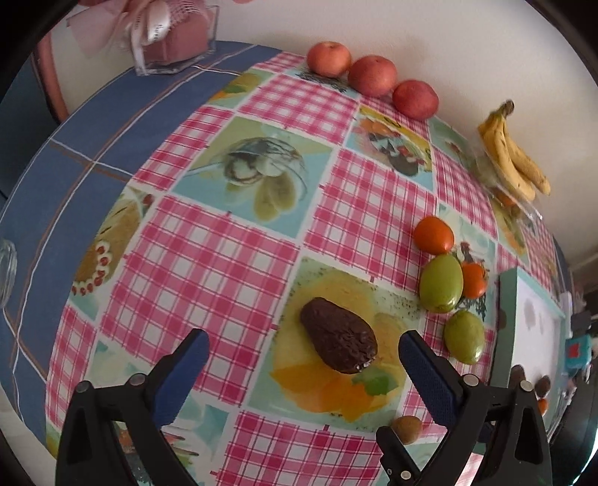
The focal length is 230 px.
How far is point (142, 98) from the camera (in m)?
0.196
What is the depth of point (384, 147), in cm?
23.1
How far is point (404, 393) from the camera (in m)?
0.152
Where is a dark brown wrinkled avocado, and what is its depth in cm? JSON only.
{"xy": [338, 340], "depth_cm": 12.8}
